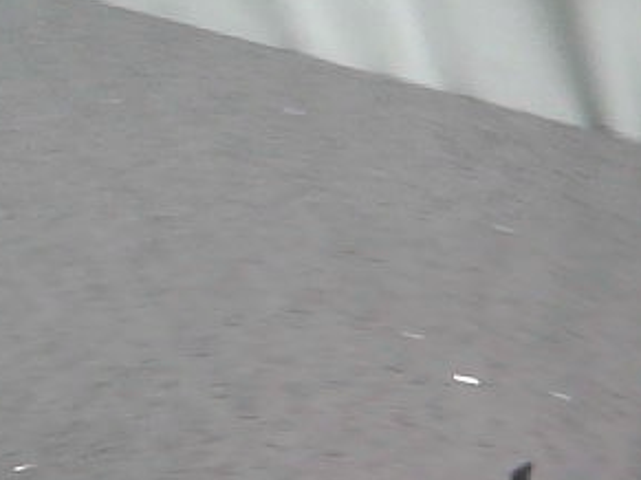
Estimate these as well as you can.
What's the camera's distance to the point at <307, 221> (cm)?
70.7 centimeters.
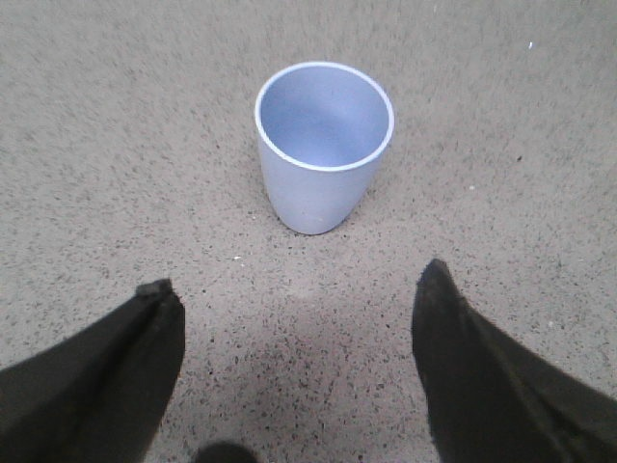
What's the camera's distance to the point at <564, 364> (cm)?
31.2 centimeters.
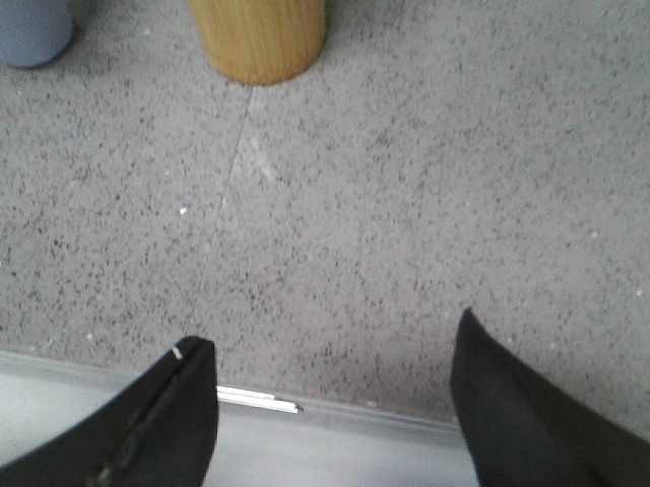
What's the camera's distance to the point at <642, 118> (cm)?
28.9 centimeters.
